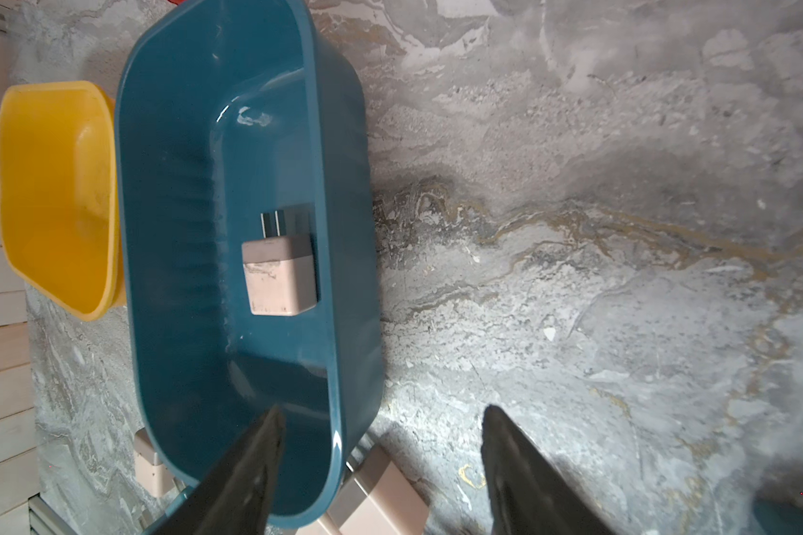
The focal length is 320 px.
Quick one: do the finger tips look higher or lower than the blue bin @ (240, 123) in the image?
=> lower
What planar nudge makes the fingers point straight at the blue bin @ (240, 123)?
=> 0.111 m left and 0.057 m up
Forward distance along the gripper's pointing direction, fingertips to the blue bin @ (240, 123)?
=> 0.187 m
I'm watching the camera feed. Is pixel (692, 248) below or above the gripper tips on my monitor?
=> above
